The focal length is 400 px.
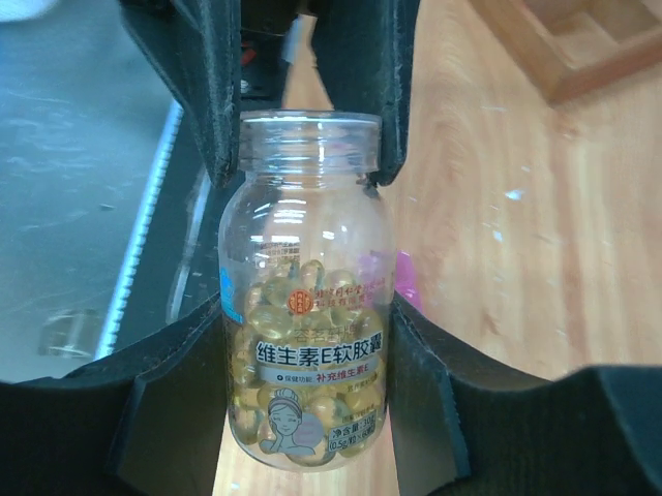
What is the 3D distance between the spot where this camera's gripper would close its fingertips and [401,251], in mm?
208

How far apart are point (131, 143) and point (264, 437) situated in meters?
0.42

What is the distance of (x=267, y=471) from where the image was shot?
11.88 inches

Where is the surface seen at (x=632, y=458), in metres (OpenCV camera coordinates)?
(0.024, 0.017, 0.031)

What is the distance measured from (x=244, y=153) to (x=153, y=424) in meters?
0.06

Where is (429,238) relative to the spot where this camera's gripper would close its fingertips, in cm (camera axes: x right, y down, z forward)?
(9.4, -2.6, 19.8)

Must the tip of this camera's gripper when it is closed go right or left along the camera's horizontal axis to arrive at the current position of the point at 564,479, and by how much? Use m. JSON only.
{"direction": "right", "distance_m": 0.030}

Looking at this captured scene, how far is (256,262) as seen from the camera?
100mm

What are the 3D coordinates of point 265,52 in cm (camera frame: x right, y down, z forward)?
(-7.0, -21.7, 44.9)

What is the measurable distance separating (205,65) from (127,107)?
436 mm

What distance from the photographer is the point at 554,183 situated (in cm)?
34.7

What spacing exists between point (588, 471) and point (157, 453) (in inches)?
2.79

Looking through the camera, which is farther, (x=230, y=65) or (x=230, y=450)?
(x=230, y=450)

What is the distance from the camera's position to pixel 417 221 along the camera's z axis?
1.165ft

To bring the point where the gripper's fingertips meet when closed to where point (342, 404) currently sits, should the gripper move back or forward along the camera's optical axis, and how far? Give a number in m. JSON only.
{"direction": "back", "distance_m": 0.043}

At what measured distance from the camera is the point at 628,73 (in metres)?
0.37

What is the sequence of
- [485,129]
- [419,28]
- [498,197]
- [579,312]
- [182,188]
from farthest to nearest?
[419,28] > [182,188] > [485,129] > [498,197] > [579,312]

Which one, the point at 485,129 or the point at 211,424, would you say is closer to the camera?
the point at 211,424

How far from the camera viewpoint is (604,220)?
32.8cm

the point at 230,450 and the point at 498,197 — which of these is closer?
the point at 230,450

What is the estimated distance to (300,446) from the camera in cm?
10.6

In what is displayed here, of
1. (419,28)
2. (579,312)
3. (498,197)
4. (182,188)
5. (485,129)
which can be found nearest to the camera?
(579,312)

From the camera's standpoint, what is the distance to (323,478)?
294 millimetres

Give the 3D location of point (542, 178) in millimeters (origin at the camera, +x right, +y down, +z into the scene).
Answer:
(188, -59, 350)

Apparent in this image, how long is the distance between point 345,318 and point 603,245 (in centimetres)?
30.9

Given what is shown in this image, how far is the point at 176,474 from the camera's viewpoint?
0.08 m

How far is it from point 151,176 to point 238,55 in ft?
1.21
